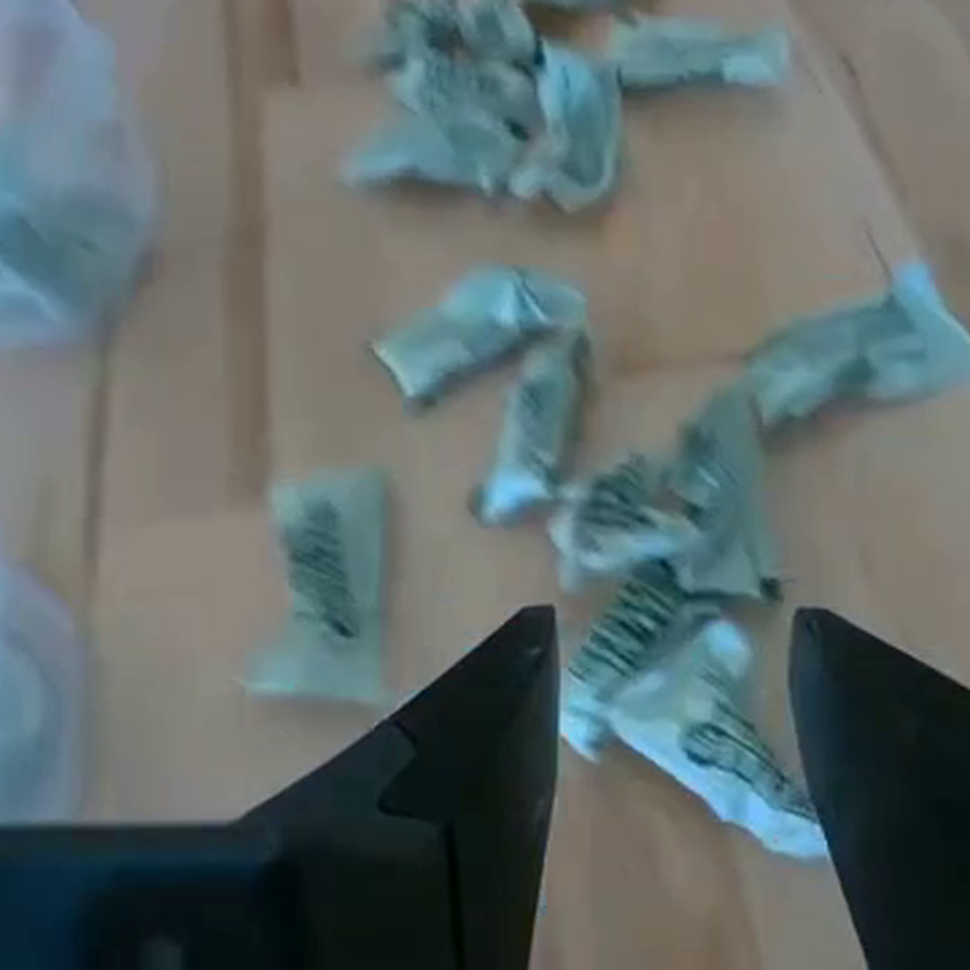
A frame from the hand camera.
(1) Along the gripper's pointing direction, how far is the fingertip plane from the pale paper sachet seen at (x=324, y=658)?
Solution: Roughly 6.2 centimeters.
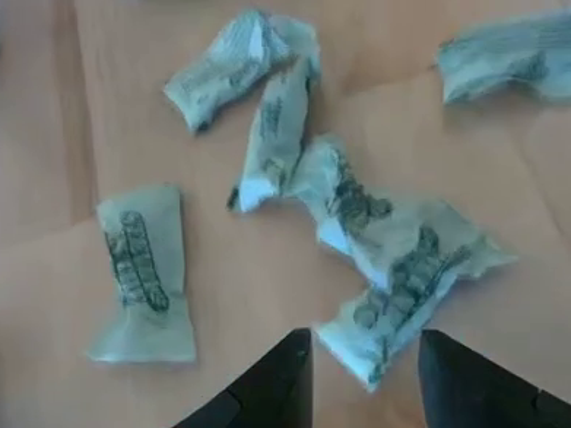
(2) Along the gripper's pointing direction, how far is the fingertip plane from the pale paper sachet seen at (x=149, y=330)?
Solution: Roughly 1.9 centimeters.
